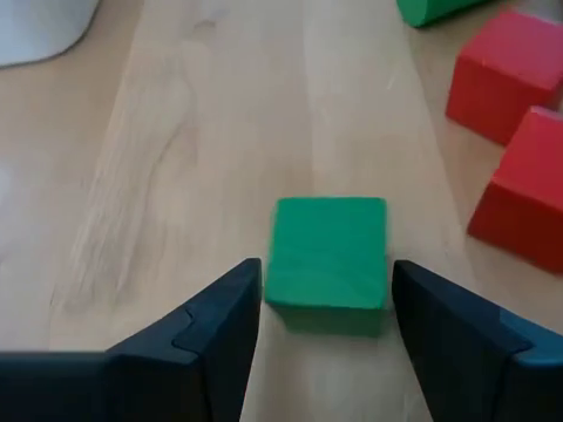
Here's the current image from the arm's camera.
[request] Camera-wise, the point at (x=99, y=175) or the small green wooden cube near (x=327, y=251), which is closer?
[reply] It's the small green wooden cube near (x=327, y=251).
[request] How far is the point at (x=99, y=175) from the small green wooden cube near (x=327, y=251)?
[reply] About 11.7 cm.
[request] I need to know which of the point at (x=158, y=338) and the point at (x=7, y=301) is farther from the camera.
[reply] It would be the point at (x=7, y=301).
[request] Tell me the depth offset from the point at (x=168, y=258) to the point at (x=377, y=27).
[reply] By about 4.1 cm.
[request] the depth at the point at (x=157, y=59)?
[reply] Its depth is about 19.8 cm.
[request] Camera-to-point at (x=387, y=127) range?
[reply] Looks like 14.6 cm.
